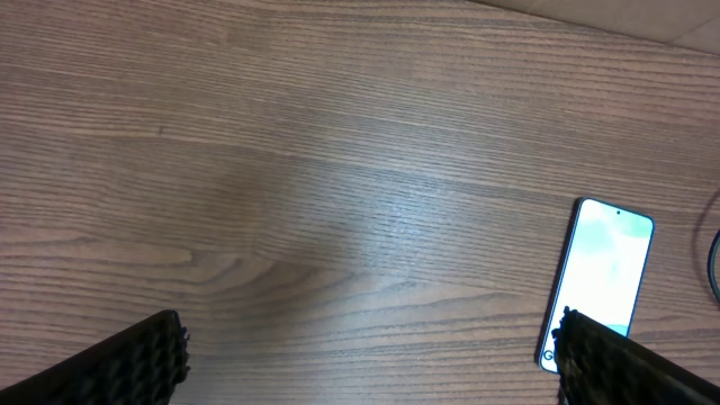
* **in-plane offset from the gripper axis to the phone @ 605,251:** Right 220 millimetres, then down 110 millimetres.
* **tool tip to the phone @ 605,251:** 319 millimetres.
